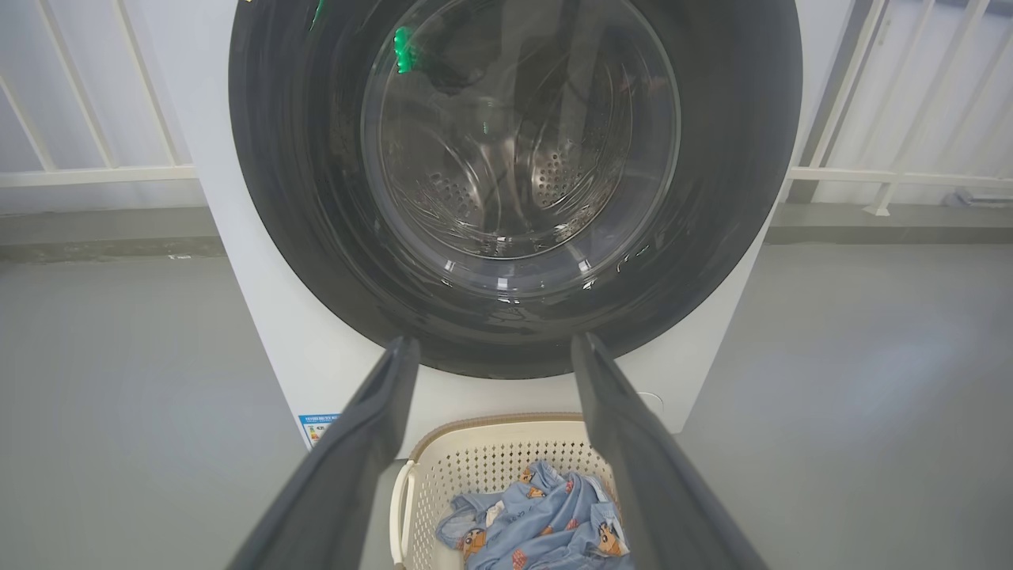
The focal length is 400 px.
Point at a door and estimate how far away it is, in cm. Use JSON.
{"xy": [712, 238], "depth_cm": 39.2}
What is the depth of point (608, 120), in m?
0.39
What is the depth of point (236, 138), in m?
0.30
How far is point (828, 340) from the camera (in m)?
0.88
